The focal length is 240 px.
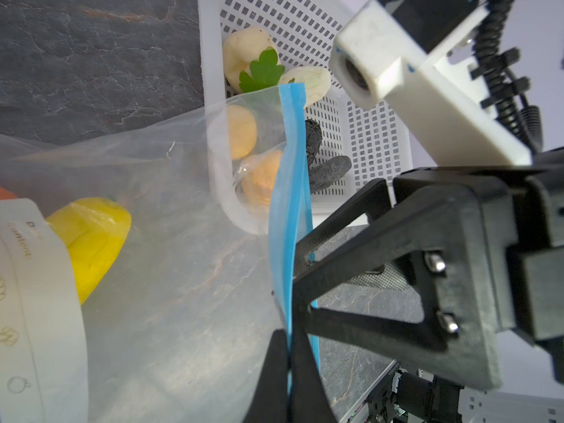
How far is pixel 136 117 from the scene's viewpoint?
0.235 m

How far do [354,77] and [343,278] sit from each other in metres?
0.086

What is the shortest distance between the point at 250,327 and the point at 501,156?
11.09 inches

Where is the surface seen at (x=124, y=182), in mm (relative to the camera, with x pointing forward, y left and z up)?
(224, 147, 25)

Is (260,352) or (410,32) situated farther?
(260,352)

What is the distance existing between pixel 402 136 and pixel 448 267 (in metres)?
0.376

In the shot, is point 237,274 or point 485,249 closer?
point 485,249

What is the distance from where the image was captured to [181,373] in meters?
0.240

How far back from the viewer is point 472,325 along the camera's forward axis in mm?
78

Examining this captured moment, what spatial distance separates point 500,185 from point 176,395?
29.5 cm

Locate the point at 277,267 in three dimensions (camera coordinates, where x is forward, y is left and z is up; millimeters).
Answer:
(100, 2, -22)

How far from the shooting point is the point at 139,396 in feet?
0.711

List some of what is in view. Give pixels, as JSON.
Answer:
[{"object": "blue zipper", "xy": [289, 183]}]

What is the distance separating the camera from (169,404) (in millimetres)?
231

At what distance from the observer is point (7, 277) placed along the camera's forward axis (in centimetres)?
10.8

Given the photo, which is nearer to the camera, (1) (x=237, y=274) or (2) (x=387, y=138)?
(1) (x=237, y=274)

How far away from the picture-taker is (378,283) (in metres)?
0.152

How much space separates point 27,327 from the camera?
11.1 cm
